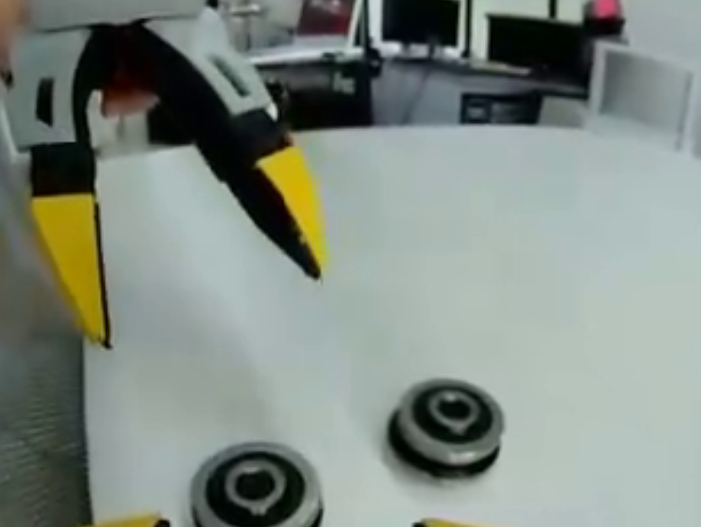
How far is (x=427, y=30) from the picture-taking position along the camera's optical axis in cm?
241.7

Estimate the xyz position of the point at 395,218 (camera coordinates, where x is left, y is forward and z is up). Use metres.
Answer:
(-0.037, 0.393, 0.036)

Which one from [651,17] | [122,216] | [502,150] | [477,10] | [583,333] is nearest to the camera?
[583,333]

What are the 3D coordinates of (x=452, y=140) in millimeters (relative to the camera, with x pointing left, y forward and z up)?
(-150, 676, 177)

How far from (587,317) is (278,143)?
0.703ft

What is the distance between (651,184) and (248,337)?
2.049 ft

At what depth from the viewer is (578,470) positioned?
170 millimetres

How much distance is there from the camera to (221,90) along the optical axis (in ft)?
0.571

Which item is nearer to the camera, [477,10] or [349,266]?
[349,266]

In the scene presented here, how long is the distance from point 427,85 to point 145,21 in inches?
82.61

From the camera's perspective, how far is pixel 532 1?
9.921 feet

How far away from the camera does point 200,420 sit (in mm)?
184

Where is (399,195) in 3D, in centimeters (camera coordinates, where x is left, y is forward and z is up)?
(-4.6, 44.1, 6.2)

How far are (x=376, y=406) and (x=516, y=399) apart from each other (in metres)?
0.066

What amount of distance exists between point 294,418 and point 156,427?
0.188 ft

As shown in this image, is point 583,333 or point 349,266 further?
point 349,266

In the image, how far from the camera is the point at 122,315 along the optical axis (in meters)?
0.246

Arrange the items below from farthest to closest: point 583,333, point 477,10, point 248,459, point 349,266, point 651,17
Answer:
1. point 477,10
2. point 651,17
3. point 349,266
4. point 583,333
5. point 248,459

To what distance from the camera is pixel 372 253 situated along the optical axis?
13.04 inches

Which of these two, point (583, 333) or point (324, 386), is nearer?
point (324, 386)

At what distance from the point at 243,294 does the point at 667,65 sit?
1.766 m

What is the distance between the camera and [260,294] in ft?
0.904

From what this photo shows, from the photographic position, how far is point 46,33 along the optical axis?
14.6cm
